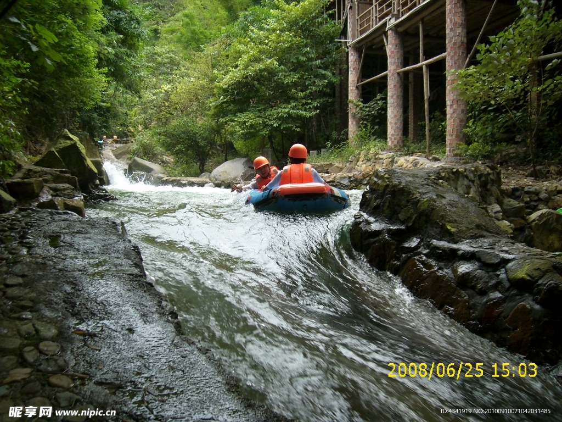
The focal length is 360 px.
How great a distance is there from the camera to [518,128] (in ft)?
27.9

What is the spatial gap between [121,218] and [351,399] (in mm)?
4874

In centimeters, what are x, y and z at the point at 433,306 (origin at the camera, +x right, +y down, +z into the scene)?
(139, 88, 334)

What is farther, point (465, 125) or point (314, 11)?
point (314, 11)

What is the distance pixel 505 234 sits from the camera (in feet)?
12.2

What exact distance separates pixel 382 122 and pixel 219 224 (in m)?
13.0

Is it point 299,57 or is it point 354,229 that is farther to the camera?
point 299,57

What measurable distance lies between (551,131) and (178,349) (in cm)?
932

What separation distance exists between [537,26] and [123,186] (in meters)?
12.4

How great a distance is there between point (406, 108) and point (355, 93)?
13.2ft

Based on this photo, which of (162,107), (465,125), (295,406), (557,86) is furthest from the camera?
(162,107)

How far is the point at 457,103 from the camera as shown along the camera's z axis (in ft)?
31.6

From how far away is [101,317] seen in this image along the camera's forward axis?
237 cm

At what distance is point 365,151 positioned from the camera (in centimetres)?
1244

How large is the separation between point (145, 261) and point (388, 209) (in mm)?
2934

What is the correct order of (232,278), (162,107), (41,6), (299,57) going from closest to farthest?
(41,6) → (232,278) → (299,57) → (162,107)

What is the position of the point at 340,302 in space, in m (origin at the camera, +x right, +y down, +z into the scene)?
(0.57, 0.87, 3.48)

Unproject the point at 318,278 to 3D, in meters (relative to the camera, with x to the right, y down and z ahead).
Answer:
(0.41, 0.74, 3.99)

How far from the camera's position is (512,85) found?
685 cm

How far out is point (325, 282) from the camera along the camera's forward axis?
12.8 feet

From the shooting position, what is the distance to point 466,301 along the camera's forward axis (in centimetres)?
307

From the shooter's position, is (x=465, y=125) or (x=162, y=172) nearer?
(x=465, y=125)

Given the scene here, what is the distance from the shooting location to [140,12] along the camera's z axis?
539 inches
